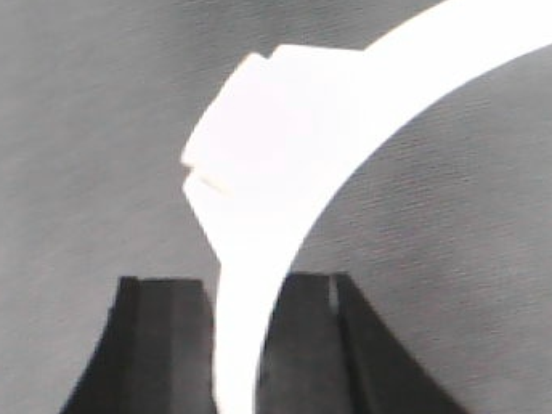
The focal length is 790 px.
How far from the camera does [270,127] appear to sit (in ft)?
0.382

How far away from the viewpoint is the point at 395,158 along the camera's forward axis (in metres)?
0.237

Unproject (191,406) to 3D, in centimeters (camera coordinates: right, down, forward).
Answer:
(-1.0, 2.3, 9.3)

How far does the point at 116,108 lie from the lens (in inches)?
9.39

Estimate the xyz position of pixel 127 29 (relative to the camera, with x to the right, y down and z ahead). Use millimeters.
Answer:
(-45, -54, 236)

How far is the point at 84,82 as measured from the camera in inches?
9.37

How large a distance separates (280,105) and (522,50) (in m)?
0.036

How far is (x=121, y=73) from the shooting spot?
0.778ft

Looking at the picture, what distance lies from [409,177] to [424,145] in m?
0.010

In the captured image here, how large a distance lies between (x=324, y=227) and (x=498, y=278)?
0.171 ft

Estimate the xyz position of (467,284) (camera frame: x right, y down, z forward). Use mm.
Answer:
(56, 22, 239)

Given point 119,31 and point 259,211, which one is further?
point 119,31

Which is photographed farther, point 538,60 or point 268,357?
point 538,60

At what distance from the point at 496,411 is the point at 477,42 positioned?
16.8cm

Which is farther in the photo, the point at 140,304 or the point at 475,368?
the point at 475,368

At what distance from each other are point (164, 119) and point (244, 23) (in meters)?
0.038

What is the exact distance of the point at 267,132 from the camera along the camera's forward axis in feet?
0.383

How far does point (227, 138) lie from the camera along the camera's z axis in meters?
0.123

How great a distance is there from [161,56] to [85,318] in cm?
8.4

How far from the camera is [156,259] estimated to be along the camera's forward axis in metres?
0.243

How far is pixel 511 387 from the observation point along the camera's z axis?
0.792ft
